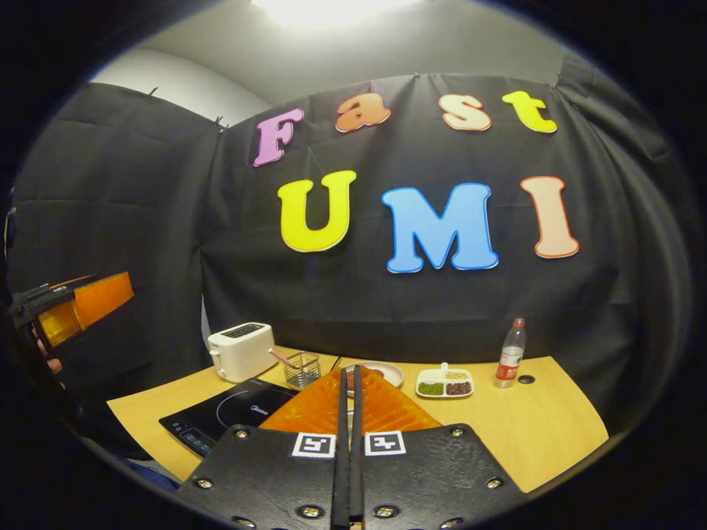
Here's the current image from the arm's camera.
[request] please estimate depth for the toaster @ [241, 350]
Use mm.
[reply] About 584 millimetres.
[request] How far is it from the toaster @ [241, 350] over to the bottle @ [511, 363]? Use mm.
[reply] About 738 millimetres.
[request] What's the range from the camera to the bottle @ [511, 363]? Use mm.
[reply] About 457 millimetres.
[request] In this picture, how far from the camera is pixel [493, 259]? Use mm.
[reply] About 628 millimetres.
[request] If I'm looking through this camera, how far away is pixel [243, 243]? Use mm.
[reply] About 959 millimetres.
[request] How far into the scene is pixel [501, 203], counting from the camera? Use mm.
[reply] About 616 millimetres.
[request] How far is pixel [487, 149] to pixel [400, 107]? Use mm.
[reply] About 389 millimetres.
